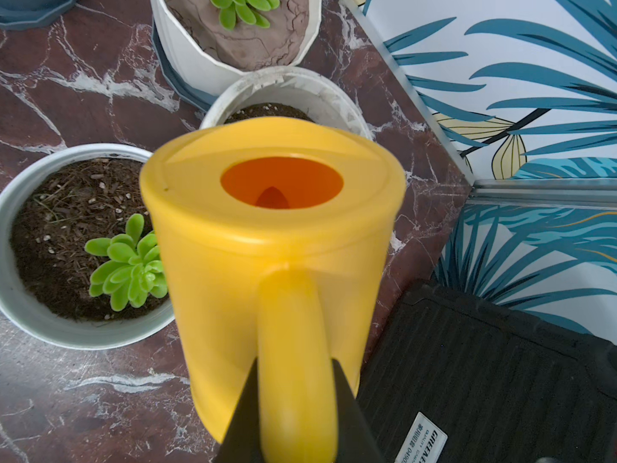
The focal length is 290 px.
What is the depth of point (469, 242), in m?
0.60
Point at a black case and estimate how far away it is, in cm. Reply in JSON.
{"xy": [533, 393], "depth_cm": 30.6}
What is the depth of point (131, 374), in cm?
31.3
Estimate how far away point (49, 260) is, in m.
0.20
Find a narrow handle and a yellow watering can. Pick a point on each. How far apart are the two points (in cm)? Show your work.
Narrow handle: pixel (297, 388), depth ≈ 5.6 cm
Yellow watering can: pixel (297, 267), depth ≈ 7.5 cm
Difference across the image ≈ 1.8 cm
Depth difference = 7.5 - 5.6 = 1.9 cm
Distance = √(difference across the image² + depth difference²) = √(1.8² + 1.9²) = 2.6 cm
